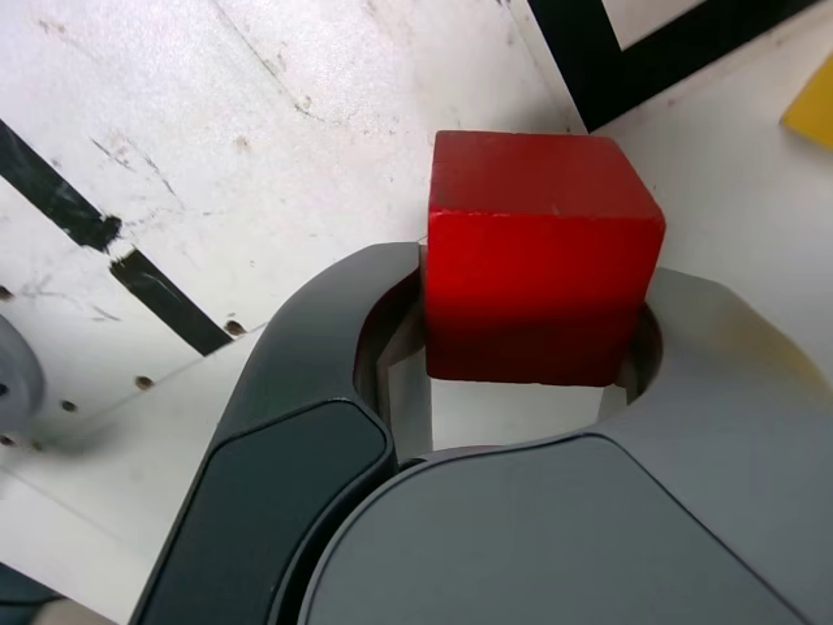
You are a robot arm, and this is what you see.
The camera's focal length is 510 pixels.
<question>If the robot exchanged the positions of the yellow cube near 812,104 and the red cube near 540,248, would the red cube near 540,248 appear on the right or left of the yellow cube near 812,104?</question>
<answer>Right</answer>
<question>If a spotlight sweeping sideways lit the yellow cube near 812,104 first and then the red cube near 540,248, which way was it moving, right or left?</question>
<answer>Left</answer>
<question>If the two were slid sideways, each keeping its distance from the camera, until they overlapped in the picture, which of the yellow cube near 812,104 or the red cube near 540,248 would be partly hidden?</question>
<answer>The yellow cube</answer>
